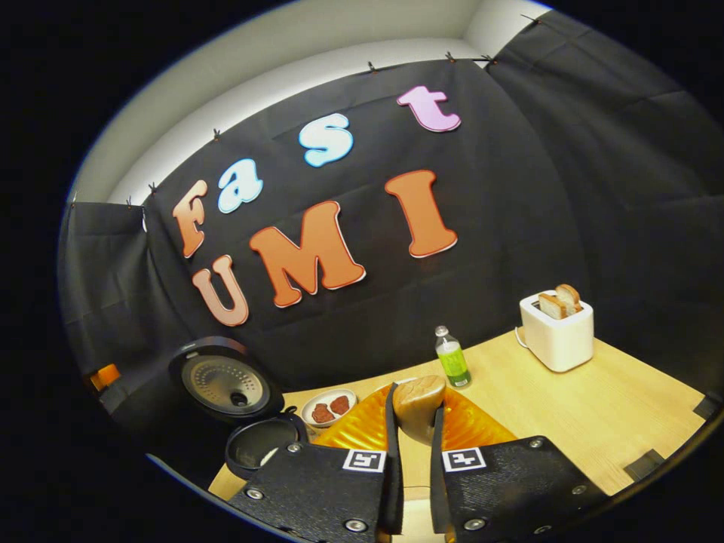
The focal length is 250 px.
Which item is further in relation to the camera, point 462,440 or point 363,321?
point 363,321

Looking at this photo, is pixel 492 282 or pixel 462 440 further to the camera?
pixel 492 282

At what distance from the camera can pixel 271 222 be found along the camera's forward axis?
84.5cm

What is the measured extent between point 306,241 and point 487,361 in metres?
0.743

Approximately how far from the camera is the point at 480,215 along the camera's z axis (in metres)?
0.709

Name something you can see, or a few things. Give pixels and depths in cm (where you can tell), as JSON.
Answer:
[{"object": "white toaster", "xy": [558, 328], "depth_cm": 35.6}, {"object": "green bottle", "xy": [451, 360], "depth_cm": 52.9}, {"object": "open cooker", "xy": [259, 442]}, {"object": "small plate", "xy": [323, 408], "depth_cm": 69.8}, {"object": "wooden spoon", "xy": [418, 397], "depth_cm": 9.9}]

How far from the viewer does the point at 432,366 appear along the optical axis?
0.746m

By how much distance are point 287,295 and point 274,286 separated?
64mm

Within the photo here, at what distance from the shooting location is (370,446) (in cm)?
7.3

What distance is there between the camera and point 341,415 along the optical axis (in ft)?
2.011

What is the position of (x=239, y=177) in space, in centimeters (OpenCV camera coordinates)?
(-53.7, -43.7, 85.3)

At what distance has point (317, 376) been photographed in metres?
0.916

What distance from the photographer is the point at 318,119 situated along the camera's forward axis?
76.5 centimetres

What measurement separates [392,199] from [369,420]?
29.72 inches

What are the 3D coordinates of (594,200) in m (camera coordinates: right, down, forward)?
(0.787, -0.300, 0.510)

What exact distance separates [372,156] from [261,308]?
767mm

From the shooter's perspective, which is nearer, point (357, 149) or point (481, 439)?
point (481, 439)

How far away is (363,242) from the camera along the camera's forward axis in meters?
0.793
